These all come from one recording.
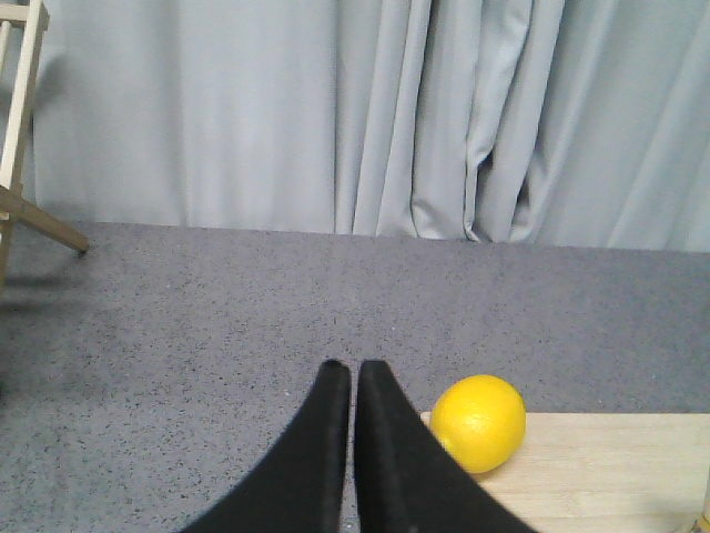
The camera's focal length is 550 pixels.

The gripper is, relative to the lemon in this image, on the left.
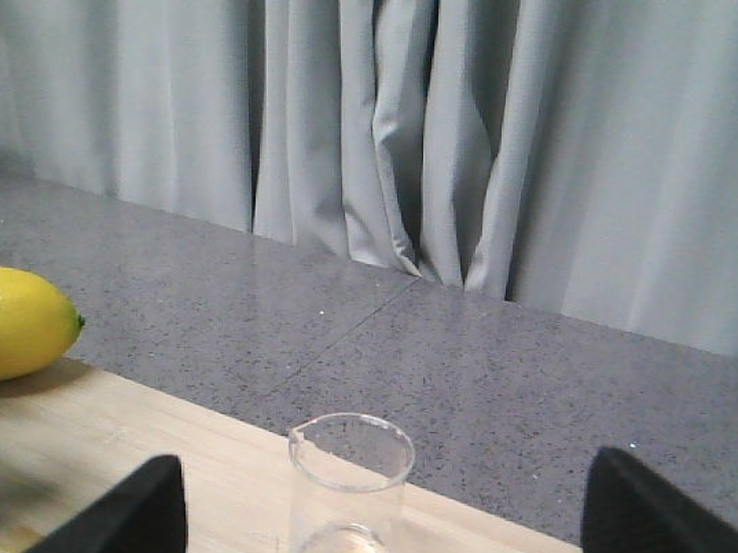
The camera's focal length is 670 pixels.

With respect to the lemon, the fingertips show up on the right side of the frame.
